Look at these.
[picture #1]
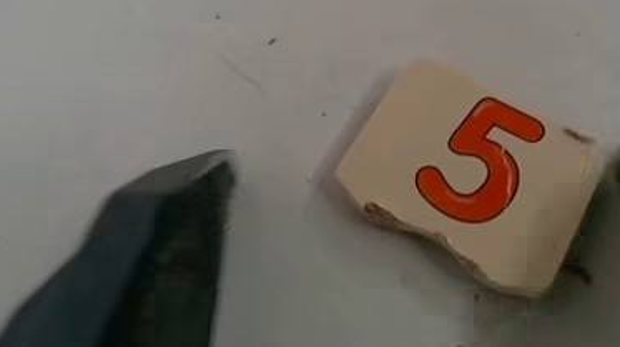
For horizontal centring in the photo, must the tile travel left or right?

left

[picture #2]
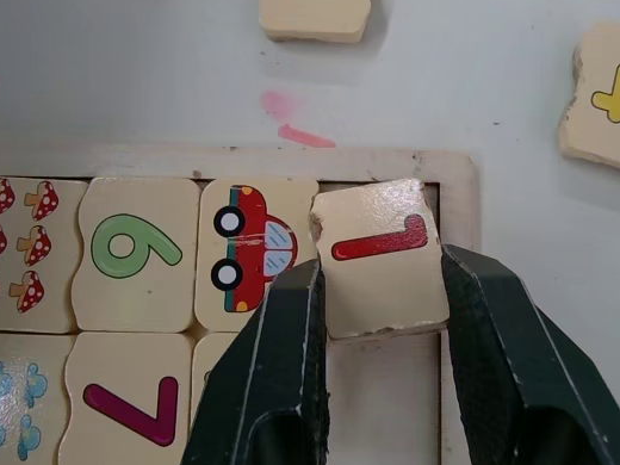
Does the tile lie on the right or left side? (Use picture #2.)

left

